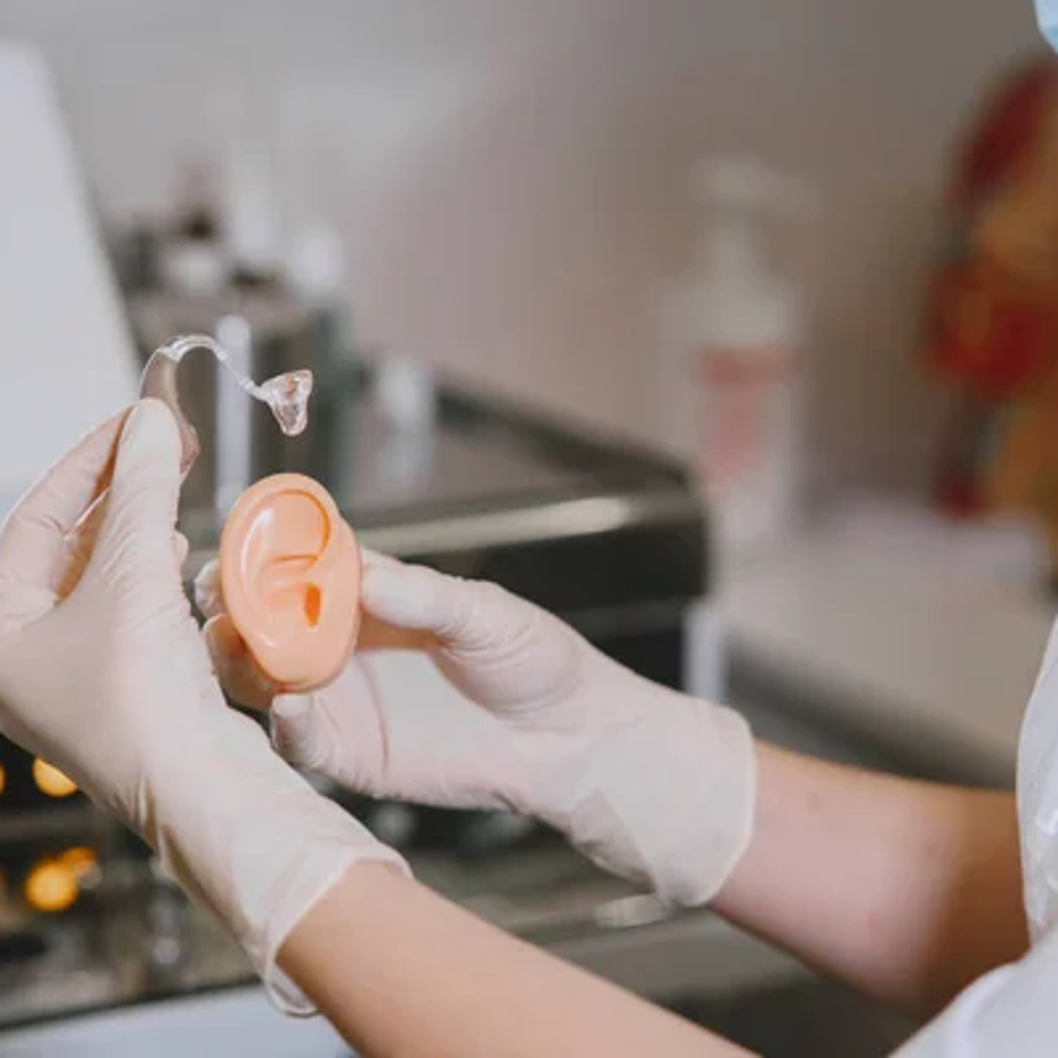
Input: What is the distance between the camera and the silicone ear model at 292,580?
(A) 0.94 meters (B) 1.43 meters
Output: (A) 0.94 meters
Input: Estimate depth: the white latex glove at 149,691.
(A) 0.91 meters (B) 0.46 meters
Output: (A) 0.91 meters
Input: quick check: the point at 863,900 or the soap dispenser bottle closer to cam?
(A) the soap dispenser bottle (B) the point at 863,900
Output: (B) the point at 863,900
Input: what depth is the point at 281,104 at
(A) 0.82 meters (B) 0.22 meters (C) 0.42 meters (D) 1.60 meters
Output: (D) 1.60 meters
